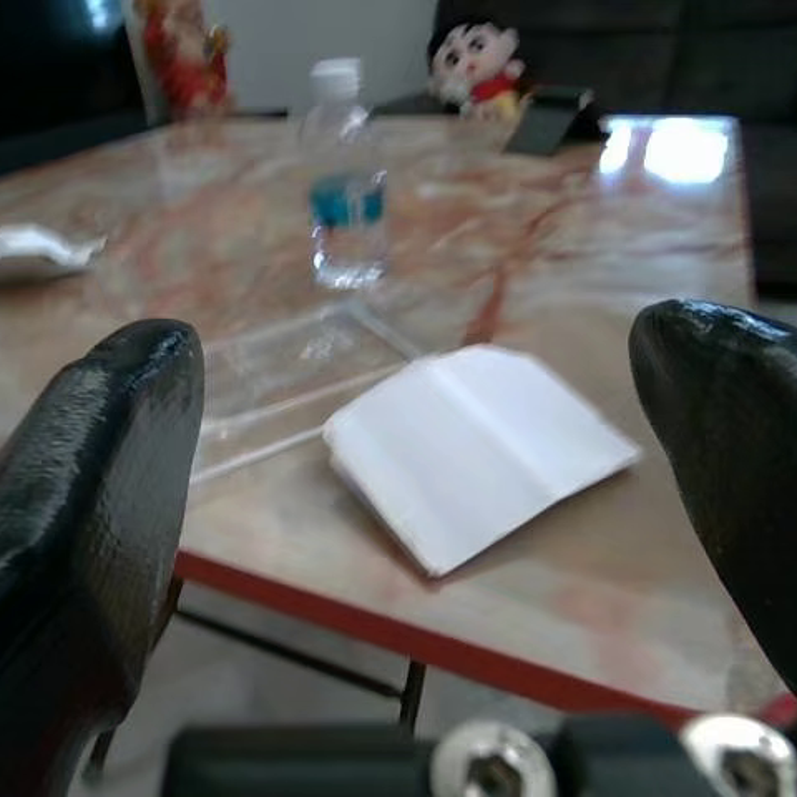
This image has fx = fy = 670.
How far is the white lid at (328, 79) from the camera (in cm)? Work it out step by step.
True size ≈ 3.0 cm
Edges: (311, 79), (361, 79)
Size in the image = 361 − 311 = 50 px
Distance = focal length × true size / size in the image = 670 × 3.0 / 50 = 40.2 cm
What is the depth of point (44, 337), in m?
0.429
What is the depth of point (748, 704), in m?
0.184
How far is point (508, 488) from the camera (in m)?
0.257
